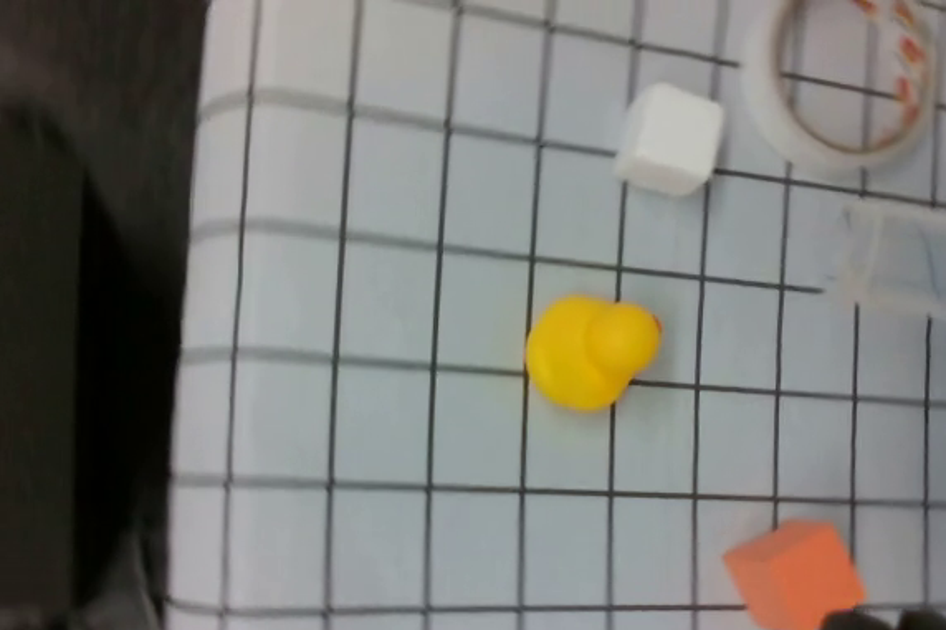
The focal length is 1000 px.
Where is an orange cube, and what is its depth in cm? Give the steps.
Location: (794, 574)
Edges: (747, 604), (847, 554)
Size in the image = √((847 - 747)² + (604 - 554)²) = 112 px
Physical size ≈ 5.6 cm
Distance = focal length · physical size / size in the image = 1000 · 5.6 / 112 = 50.0 cm
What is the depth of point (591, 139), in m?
0.501
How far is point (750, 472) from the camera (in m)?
0.521
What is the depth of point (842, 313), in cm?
54.3
